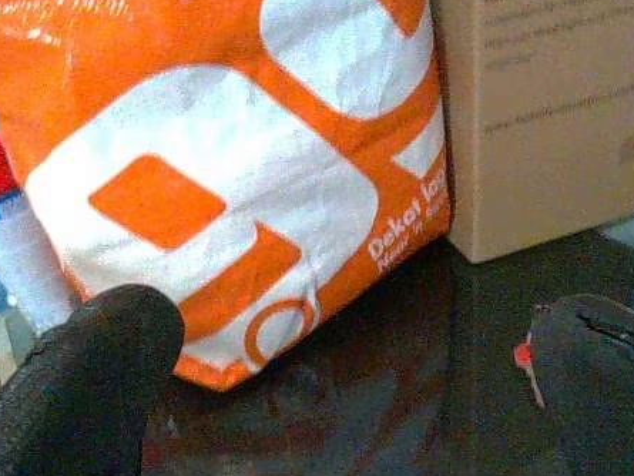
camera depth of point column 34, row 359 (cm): 7.1
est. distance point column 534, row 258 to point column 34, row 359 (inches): 18.4
